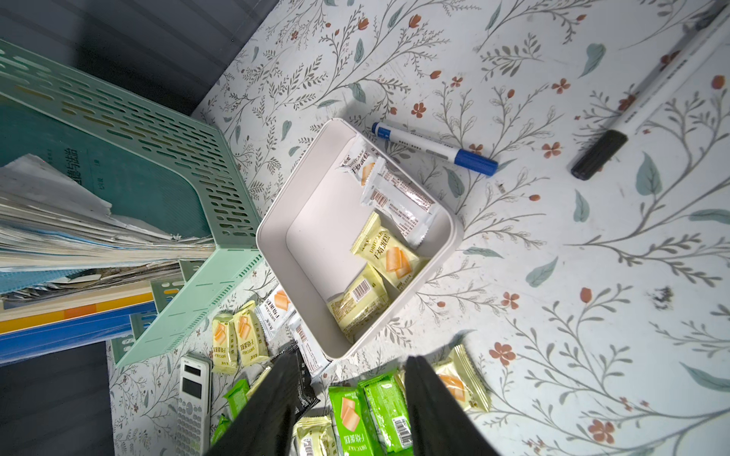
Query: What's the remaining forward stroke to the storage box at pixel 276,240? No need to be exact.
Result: 249 mm.
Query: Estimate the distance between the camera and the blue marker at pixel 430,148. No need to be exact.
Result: 272 mm.
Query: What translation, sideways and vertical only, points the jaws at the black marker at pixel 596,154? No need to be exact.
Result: Right by 195 mm / up by 42 mm.
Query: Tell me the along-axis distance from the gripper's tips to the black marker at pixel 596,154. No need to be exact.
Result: 147 mm.
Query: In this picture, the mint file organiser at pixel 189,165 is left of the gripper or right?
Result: Left.
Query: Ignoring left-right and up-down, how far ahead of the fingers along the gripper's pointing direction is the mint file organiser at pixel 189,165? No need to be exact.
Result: 304 mm.
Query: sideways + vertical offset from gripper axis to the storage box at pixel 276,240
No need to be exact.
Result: Left by 112 mm / down by 93 mm.
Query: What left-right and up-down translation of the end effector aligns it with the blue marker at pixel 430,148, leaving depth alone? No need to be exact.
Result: Right by 79 mm / up by 33 mm.
